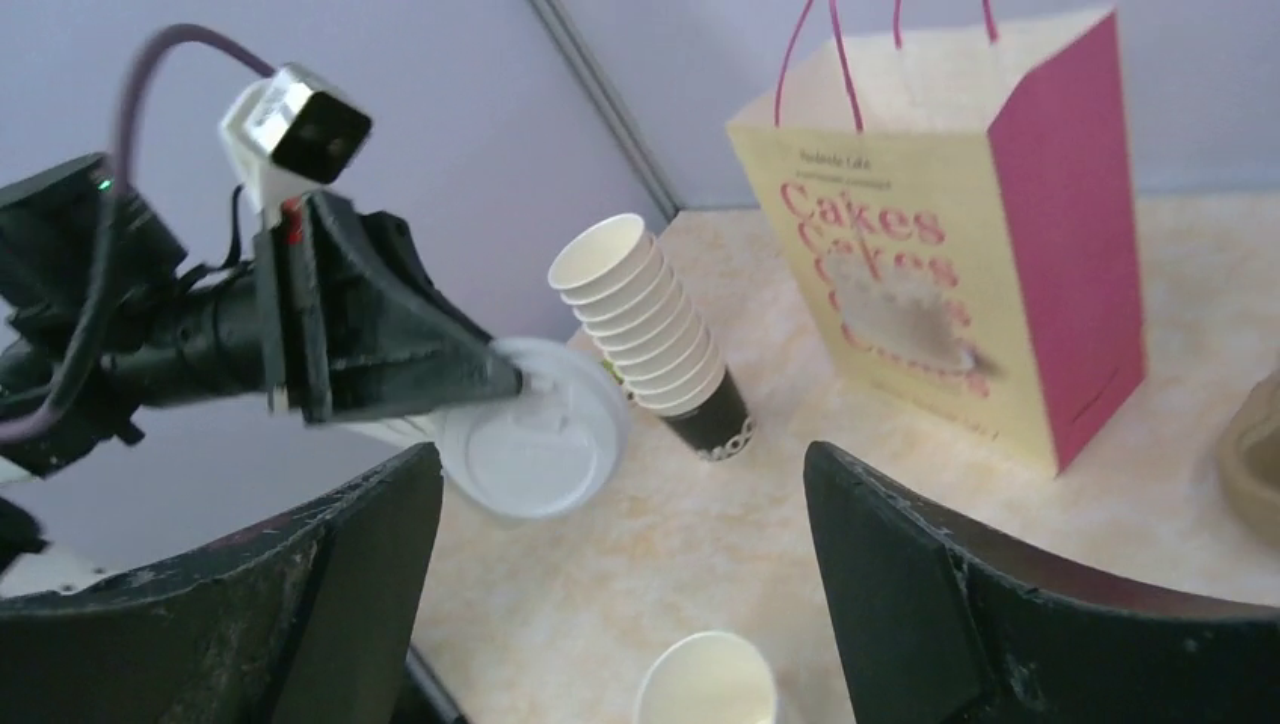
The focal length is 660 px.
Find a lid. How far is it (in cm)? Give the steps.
Position in the image: (530, 445)
Edge pixels: (475, 502), (591, 362)
Span in pixels = sqrt((591 - 475)^2 + (502 - 362)^2) = 182 px
True span: about 8.3 cm
Distance = focal length * true span / span in pixels = 660 * 8.3 / 182 = 30.1 cm
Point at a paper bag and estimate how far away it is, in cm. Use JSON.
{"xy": [930, 147], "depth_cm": 33.2}
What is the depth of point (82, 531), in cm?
68.2
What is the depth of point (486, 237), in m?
0.917
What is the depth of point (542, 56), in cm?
92.7
